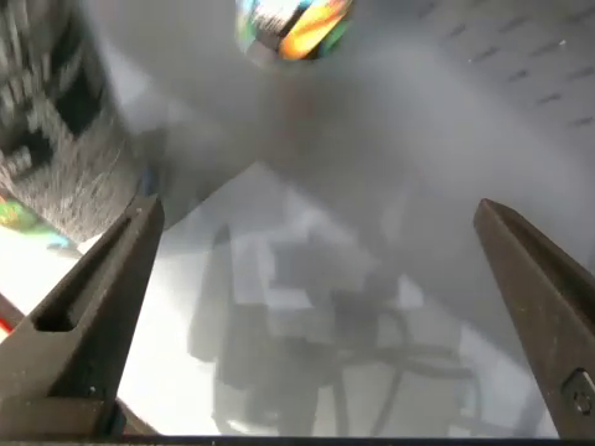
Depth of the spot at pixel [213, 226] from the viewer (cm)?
Approximately 21.9 centimetres.
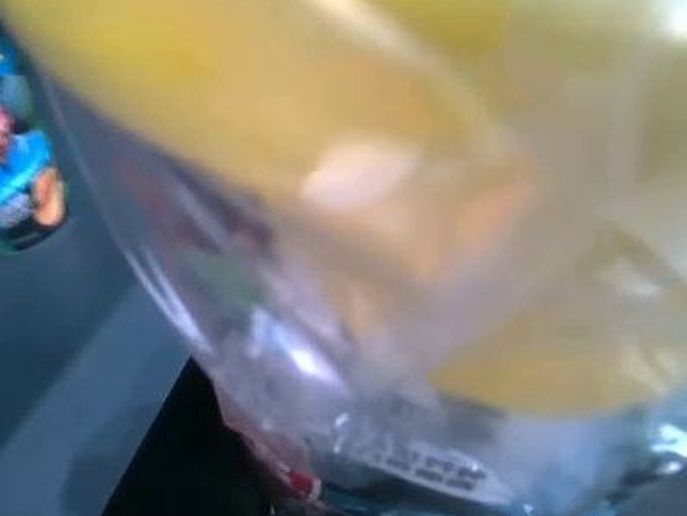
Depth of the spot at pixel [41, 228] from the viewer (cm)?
Approximately 34.4 centimetres.
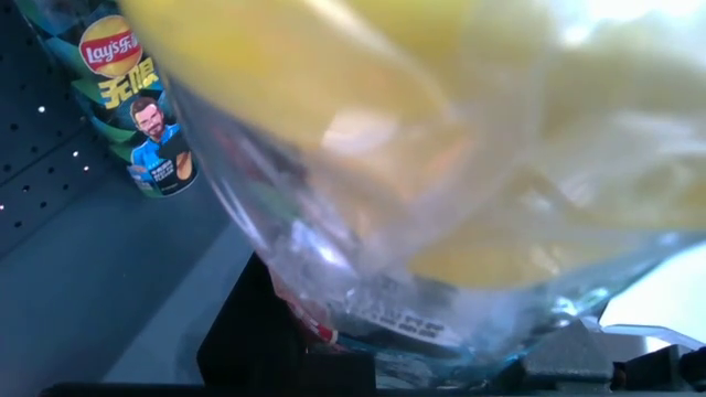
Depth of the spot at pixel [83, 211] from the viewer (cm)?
Approximately 34.8 centimetres.
